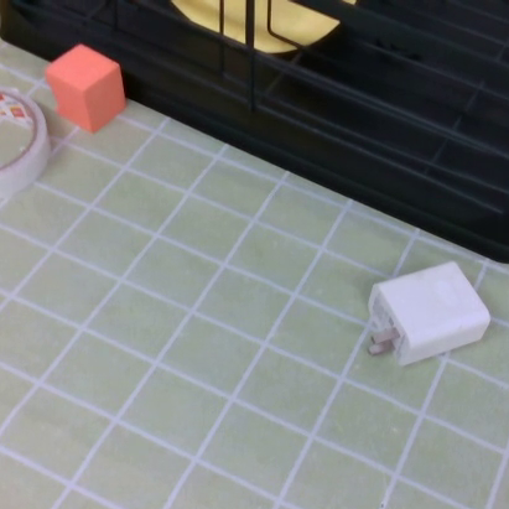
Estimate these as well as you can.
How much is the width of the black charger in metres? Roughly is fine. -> Not visible
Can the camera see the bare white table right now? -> No
